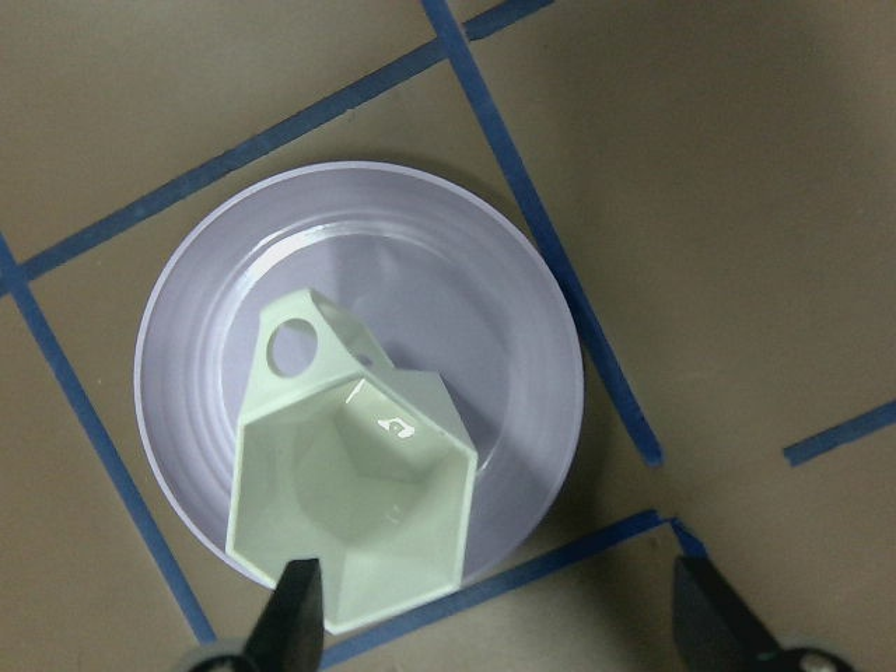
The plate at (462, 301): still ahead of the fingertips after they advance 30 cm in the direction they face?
No
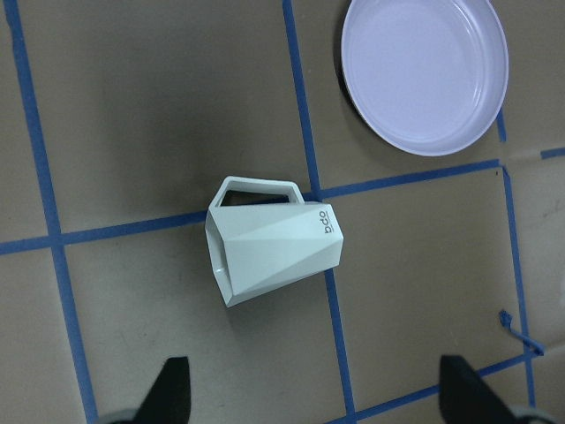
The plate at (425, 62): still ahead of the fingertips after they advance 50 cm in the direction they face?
No
